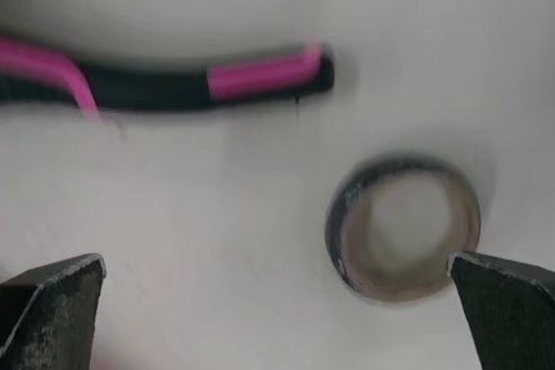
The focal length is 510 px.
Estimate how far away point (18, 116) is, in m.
0.13
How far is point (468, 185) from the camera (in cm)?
14.1
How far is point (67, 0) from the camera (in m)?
0.12
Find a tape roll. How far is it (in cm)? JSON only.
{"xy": [350, 225], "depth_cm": 13.8}
